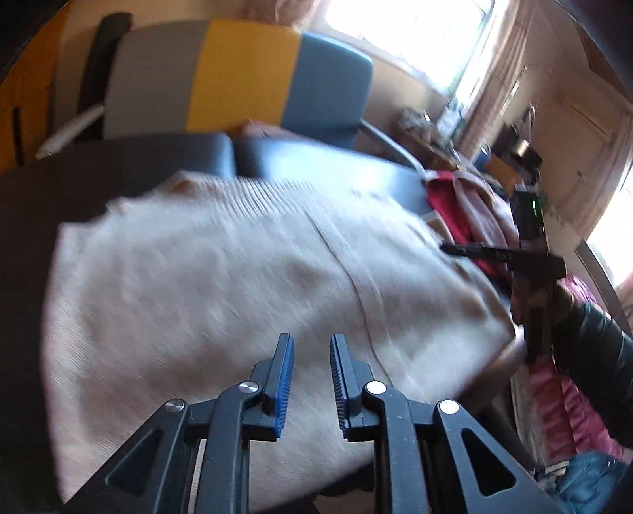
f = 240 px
depth diff the cream knit sweater located at x=205, y=277 - point x=343, y=357 (mm) = 79
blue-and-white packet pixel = not in frame
farther item, the chair located at x=238, y=74 vs point x=444, y=252 = chair located at x=238, y=74
farther from camera (point x=258, y=93 vs point x=430, y=145) = point x=430, y=145
estimated depth of point x=423, y=350 (mm) = 196
